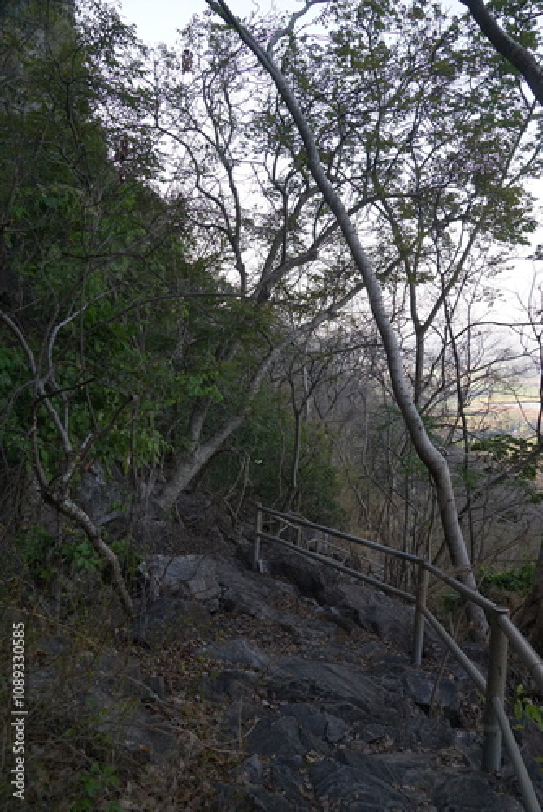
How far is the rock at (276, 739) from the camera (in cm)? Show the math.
Edge pixels: (248, 748), (304, 748)
Physical span ~ 28.8 cm
Apparent span = 304 - 248 = 56 px
Focal length ~ 700 px
Depth = focal length * physical span / apparent span = 700 * 28.8 / 56 = 360.0 cm
